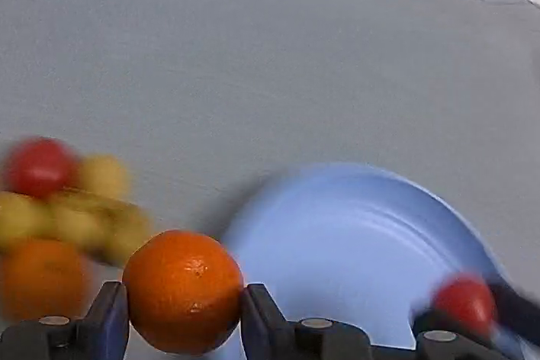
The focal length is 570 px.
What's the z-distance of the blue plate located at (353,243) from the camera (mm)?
299 mm
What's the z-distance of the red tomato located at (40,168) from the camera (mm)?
249 mm
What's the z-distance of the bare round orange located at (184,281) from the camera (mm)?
144 mm
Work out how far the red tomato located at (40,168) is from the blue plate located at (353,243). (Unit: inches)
6.7 in
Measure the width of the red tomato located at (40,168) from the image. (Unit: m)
0.032 m
